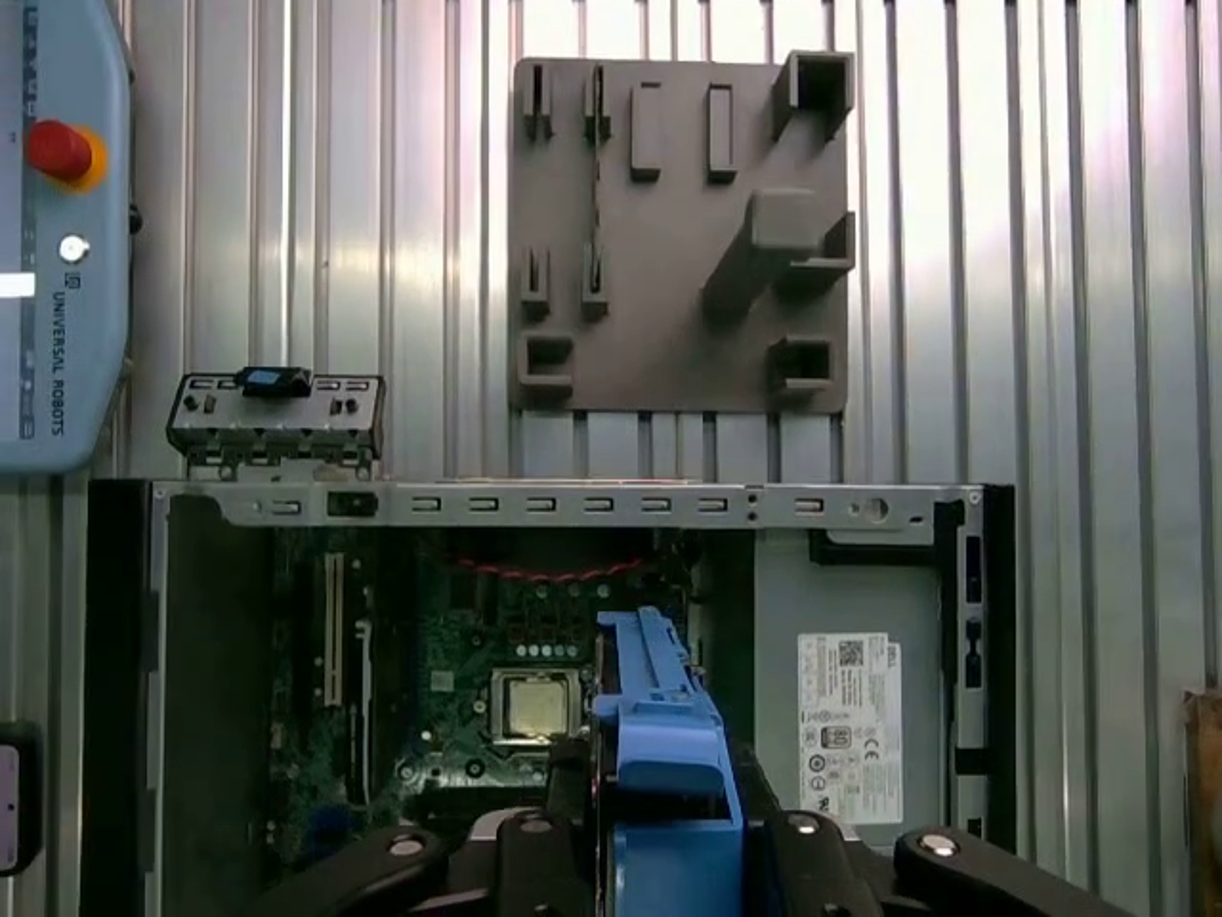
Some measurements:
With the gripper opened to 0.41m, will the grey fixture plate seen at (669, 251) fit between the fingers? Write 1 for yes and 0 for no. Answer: 1
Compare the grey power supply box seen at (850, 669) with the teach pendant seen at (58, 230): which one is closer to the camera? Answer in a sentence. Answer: The grey power supply box is the nearer one.
